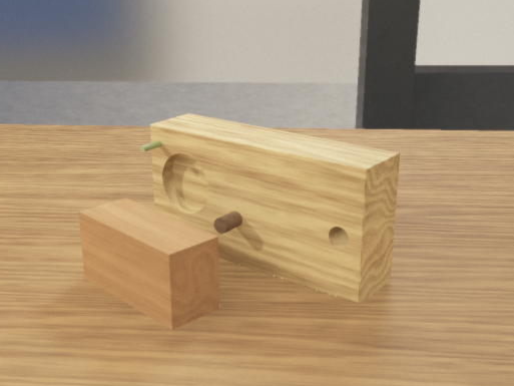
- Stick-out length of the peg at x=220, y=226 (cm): 1.5
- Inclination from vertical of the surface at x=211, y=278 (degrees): 0
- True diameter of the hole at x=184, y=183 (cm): 4.0
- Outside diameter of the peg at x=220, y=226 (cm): 1.0
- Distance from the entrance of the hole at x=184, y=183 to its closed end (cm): 1.0
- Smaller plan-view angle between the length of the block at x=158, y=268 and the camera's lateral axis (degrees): 45
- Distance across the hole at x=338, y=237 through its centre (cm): 1.3
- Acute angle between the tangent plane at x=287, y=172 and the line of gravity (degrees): 0
